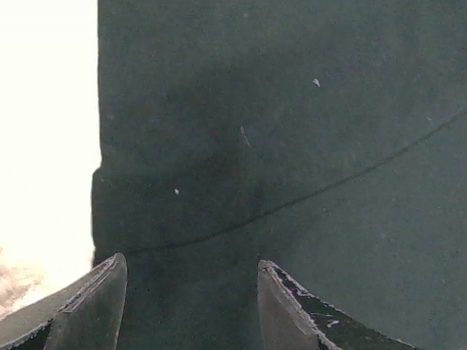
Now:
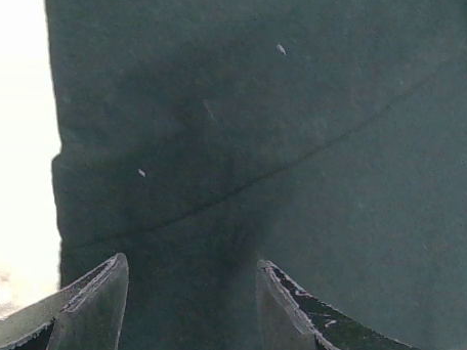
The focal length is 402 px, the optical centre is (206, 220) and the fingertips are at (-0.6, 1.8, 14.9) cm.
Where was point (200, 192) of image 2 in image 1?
[230, 213]
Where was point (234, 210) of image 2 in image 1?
[260, 232]
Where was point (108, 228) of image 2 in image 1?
[140, 242]
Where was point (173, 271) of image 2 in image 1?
[198, 288]
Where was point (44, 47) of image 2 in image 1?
[93, 67]
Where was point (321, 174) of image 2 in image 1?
[346, 203]
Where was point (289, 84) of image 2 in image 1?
[322, 117]
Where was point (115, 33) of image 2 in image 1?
[160, 58]
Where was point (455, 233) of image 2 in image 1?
out of view
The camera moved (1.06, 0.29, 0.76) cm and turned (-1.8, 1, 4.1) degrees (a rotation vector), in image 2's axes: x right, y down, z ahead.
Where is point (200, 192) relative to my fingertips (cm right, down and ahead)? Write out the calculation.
In image 1: (230, 213)
Lens distortion: small
Corrected for the turn = (230, 213) rotated by (1.8, -1, -4.1) degrees = (222, 199)
Shift in x = 222 - 200 = 22 px
Pixels from centre = 222 - 206 = 16 px
Depth = (focal length * move right - pixels from centre * move ahead) / shift = (402 * 1.06 - 16 * 0.76) / 22 = (426.12 - 12.16) / 22 = 413.96 / 22 = 18.8 cm
Right of the camera = (x - centre x) * depth / focal length = (200 - 206) * 18.8 / 402 = -0.3 cm
Down from the camera = (y - centre y) * depth / focal length = (192 - 220) * 18.8 / 402 = -1.3 cm
Offset = (right, down, depth) - fingertips = (-0.3, -1.3, 18.8) - (-0.6, 1.8, 14.9) = (0.3, -3.1, 3.9) cm
Between the fingers? no
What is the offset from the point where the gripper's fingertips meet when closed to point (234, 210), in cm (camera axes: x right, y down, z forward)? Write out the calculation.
In image 1: (260, 232)
Lens distortion: small
Corrected for the turn = (260, 232) rotated by (1.8, -1, -4.1) degrees = (253, 216)
Shift in x = 253 - 234 = 19 px
Pixels from centre = 253 - 206 = 47 px
Depth = (focal length * move right - pixels from centre * move ahead) / shift = (402 * 1.06 - 47 * 0.76) / 19 = (426.12 - 35.72) / 19 = 390.4 / 19 = 20.5 cm
Right of the camera = (x - centre x) * depth / focal length = (234 - 206) * 20.5 / 402 = 1.4 cm
Down from the camera = (y - centre y) * depth / focal length = (210 - 220) * 20.5 / 402 = -0.5 cm
Offset = (right, down, depth) - fingertips = (1.4, -0.5, 20.5) - (-0.6, 1.8, 14.9) = (2.0, -2.3, 5.6) cm
Between the fingers? no
